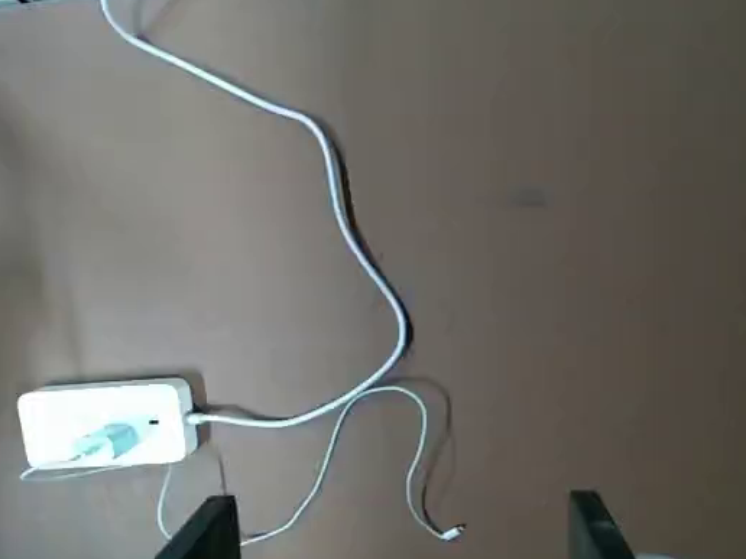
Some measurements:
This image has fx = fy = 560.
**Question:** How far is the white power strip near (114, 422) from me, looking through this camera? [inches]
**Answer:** 23.5 inches

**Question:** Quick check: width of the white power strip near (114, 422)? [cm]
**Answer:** 8.6 centimeters

